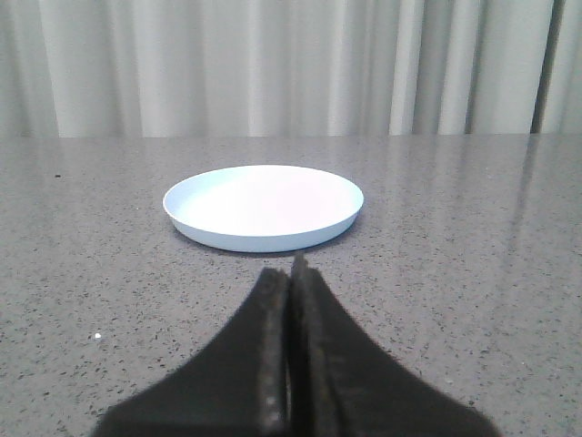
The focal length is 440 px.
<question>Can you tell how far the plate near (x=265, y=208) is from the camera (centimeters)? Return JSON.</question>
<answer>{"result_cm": 43.7}</answer>
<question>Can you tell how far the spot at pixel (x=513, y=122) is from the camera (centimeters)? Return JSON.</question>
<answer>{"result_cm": 76.6}</answer>
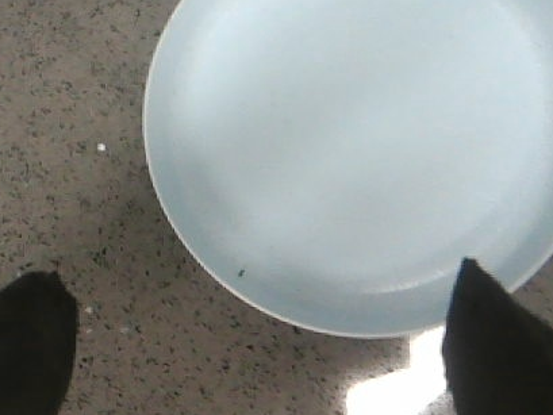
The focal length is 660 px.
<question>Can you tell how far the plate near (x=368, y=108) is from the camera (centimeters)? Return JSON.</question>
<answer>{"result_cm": 28.8}</answer>
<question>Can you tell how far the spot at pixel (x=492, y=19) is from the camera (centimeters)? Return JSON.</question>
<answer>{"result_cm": 28.6}</answer>
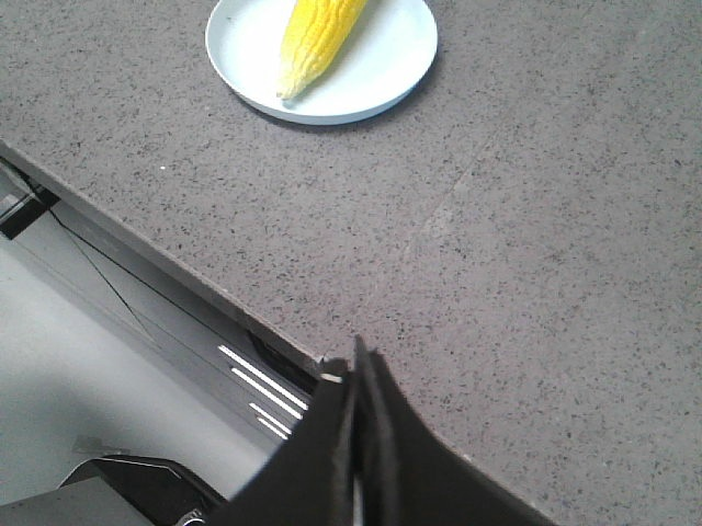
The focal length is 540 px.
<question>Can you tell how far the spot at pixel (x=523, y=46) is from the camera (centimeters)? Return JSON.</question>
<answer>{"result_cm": 46.0}</answer>
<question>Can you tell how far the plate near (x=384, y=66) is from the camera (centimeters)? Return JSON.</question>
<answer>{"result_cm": 43.9}</answer>
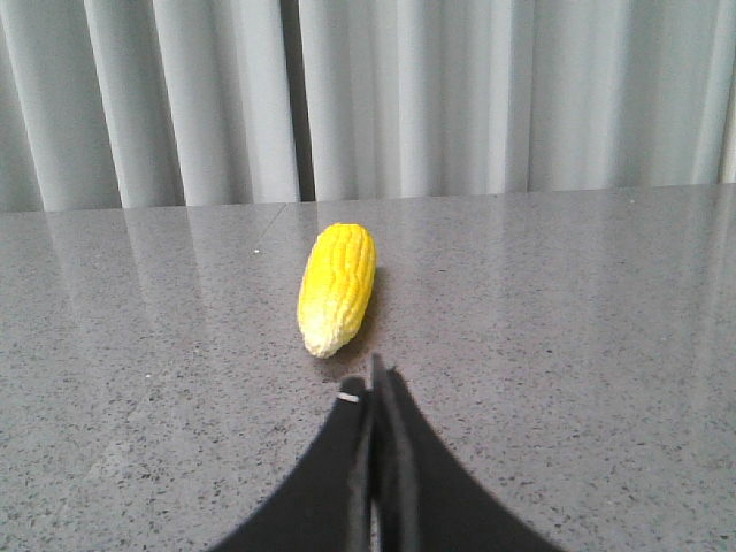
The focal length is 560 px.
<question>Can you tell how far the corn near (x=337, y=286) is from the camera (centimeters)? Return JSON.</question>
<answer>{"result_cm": 35.7}</answer>
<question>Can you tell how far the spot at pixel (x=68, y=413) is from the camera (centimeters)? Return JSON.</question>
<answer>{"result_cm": 31.1}</answer>
